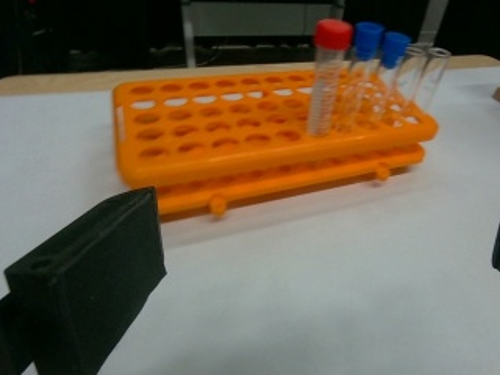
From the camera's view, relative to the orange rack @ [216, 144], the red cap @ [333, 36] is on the right.
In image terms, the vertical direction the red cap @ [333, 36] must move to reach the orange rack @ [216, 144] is down.
